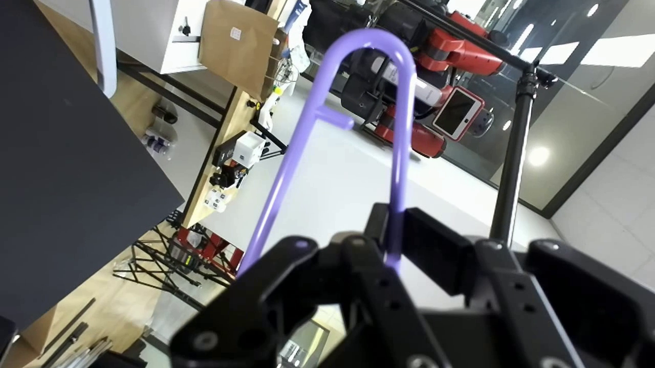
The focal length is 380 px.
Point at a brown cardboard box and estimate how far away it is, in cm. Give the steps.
Pixel: (239, 54)
Opposite edges: (201, 34), (277, 62)
Apparent size = √((277 − 201)² + (62 − 34)²) = 81 px
True size ≈ 29.1 cm
Distance from the camera = focal length × true size ÷ apparent size = 380 × 29.1 ÷ 81 = 136.5 cm
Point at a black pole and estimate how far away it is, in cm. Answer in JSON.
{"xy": [512, 165], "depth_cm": 47.4}
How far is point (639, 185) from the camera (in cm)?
212.2
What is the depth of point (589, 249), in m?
2.220
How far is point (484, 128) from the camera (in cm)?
217.9
